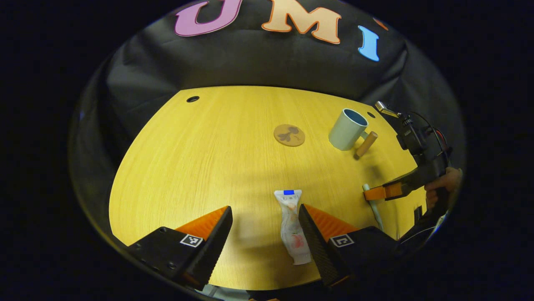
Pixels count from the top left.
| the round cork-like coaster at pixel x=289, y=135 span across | 8.4 cm |
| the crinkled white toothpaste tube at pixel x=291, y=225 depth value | 17.1 cm |
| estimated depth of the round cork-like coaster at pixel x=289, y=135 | 33.1 cm |
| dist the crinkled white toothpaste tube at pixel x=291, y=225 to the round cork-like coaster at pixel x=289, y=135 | 23.8 cm |
